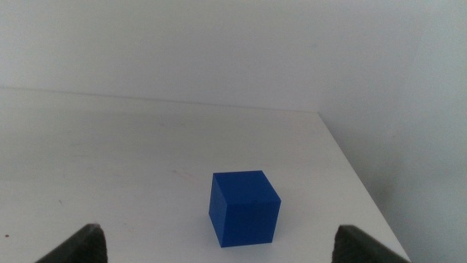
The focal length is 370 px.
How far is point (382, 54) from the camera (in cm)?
60.9
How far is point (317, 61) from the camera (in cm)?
61.6
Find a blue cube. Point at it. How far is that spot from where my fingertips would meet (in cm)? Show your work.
Where the fingertips would meet: at (223, 248), depth ~ 11.9 cm
Blue cube: at (243, 206), depth ~ 32.8 cm
Ahead = object depth - fingertip depth = 32.8 - 11.9 = 20.9 cm
Right of the fingertips ~ 3.0 cm
Down from the fingertips ~ 2.0 cm
Distance = sqrt(ahead**2 + right**2 + down**2) = sqrt(20.9**2 + 3.0**2 + 2.0**2) = 21.2 cm
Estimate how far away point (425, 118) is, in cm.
57.2
